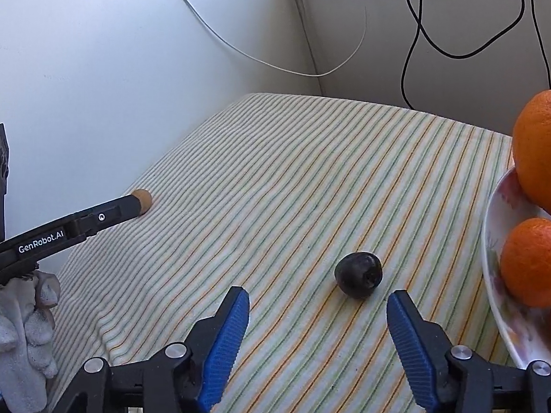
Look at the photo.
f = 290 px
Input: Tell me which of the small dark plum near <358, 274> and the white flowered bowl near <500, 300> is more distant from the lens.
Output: The small dark plum
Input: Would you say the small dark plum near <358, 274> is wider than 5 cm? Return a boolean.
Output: False
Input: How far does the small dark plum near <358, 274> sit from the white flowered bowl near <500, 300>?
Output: 0.07 m
